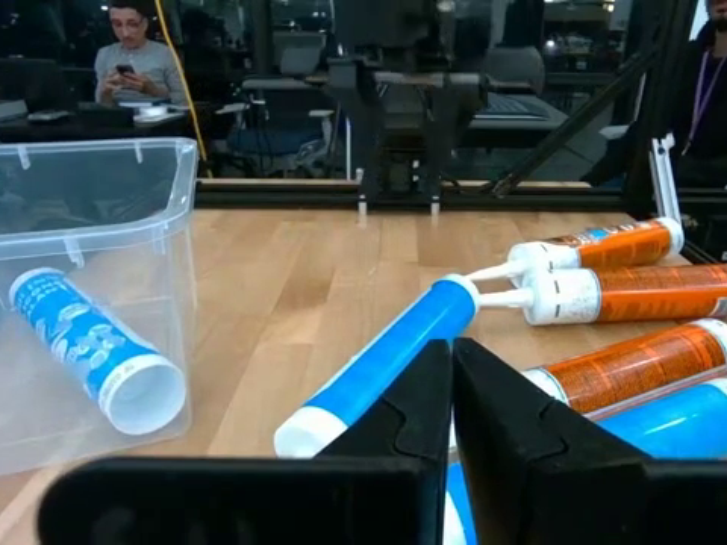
(1) Tell me which of the spot at column 62, row 46 and the spot at column 632, row 318 is more distant from the lens.
A. the spot at column 632, row 318
B. the spot at column 62, row 46
Solution: B
(2) Would the spot at column 261, row 388 be more than 200 mm from the camera in this shot?
A. Yes
B. No
Solution: A
(3) Out of the spot at column 296, row 314 and the spot at column 450, row 356, which is closer in?
A. the spot at column 450, row 356
B. the spot at column 296, row 314
Solution: A
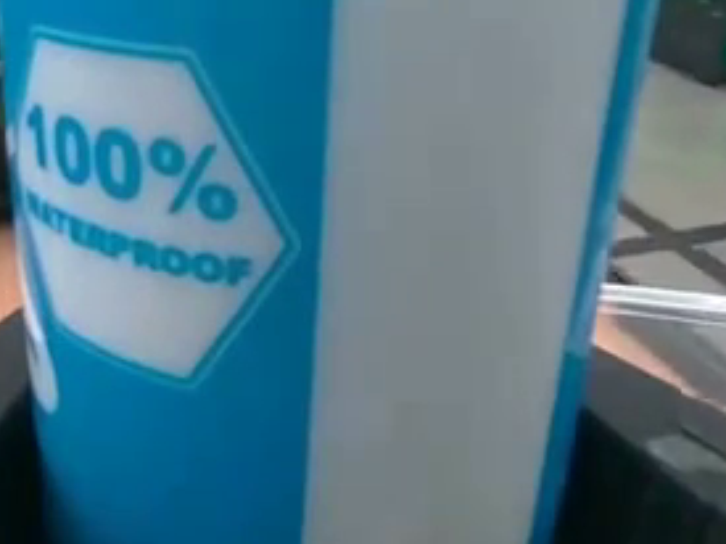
(4) Would the spot at column 172, row 307 be more than 30 mm from the camera in this shot?
A. No
B. Yes
Solution: B
